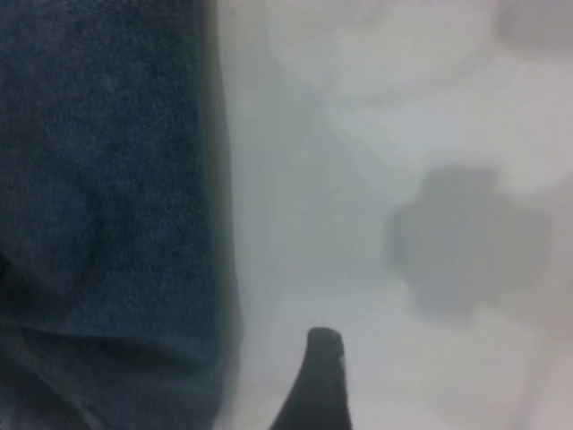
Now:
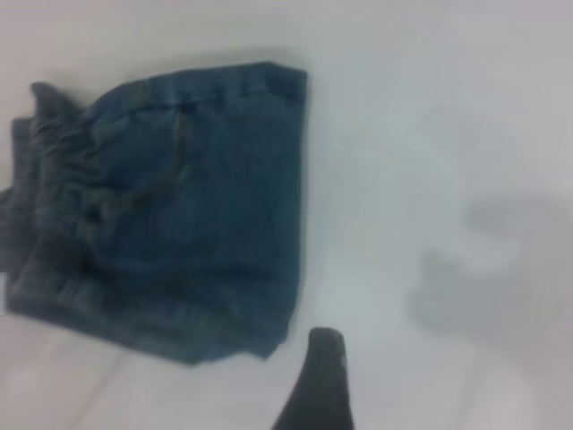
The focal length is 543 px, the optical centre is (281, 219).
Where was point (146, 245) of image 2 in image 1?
out of view
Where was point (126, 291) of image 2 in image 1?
out of view
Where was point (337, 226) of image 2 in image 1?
[310, 230]
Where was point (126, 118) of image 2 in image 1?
out of view
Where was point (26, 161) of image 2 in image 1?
out of view
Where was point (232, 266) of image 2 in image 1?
[107, 328]
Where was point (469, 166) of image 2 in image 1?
out of view
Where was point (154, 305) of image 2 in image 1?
out of view
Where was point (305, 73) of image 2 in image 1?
out of view
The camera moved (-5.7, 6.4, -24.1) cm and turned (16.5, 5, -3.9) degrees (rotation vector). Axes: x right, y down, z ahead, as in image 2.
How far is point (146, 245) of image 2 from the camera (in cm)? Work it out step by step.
Same point in image 1: out of view, so can't triangulate
Depth ≈ 45.8 cm
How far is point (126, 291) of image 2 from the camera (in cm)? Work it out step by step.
Same point in image 1: out of view, so can't triangulate
Depth ≈ 46.3 cm
